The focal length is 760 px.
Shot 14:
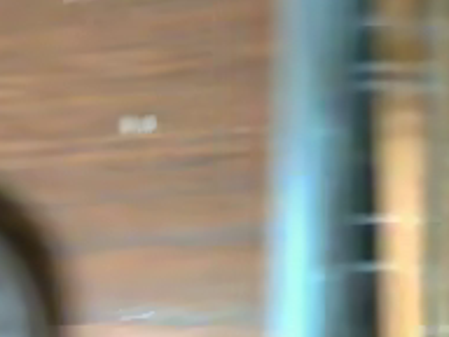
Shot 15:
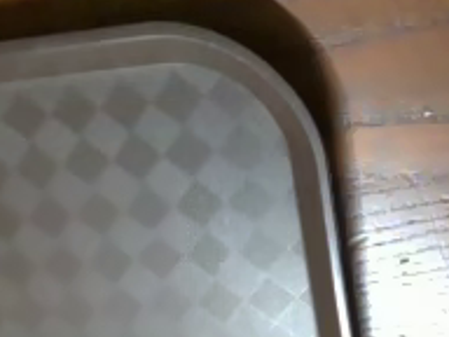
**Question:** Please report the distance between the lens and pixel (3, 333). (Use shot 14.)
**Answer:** I'd say 29.1 centimetres.

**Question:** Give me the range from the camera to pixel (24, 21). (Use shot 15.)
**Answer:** That's 25.0 centimetres.

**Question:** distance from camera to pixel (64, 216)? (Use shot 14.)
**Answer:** Approximately 29.1 centimetres.

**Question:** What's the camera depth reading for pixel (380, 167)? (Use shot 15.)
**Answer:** Its depth is about 23.4 centimetres.

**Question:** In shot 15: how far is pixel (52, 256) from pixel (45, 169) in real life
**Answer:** 3.2 centimetres

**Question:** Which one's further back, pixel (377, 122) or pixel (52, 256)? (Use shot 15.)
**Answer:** Pixel (52, 256) is farther.

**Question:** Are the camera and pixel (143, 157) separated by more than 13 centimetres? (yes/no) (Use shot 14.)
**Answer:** Yes.

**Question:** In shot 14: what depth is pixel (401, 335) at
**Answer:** It's 23.8 centimetres away.

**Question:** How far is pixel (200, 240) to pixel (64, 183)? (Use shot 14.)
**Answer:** Roughly 5.5 centimetres.

